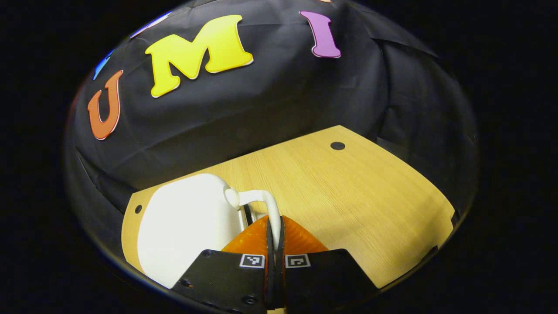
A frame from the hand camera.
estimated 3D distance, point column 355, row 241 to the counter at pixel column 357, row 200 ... 11.4 centimeters
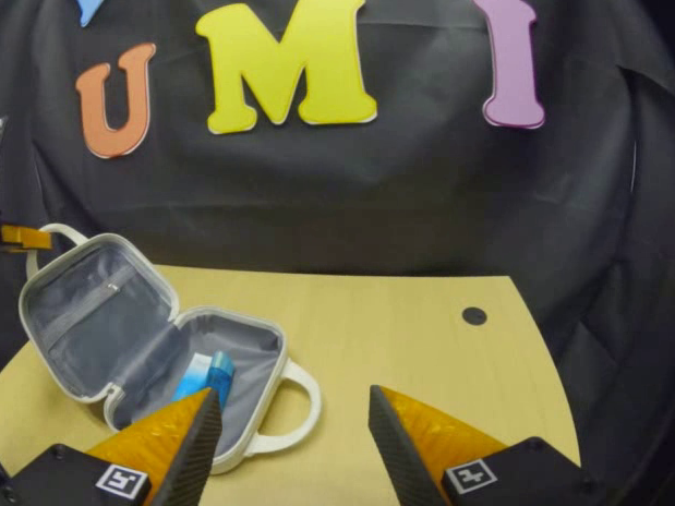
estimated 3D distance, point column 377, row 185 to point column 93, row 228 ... 93.7 centimeters
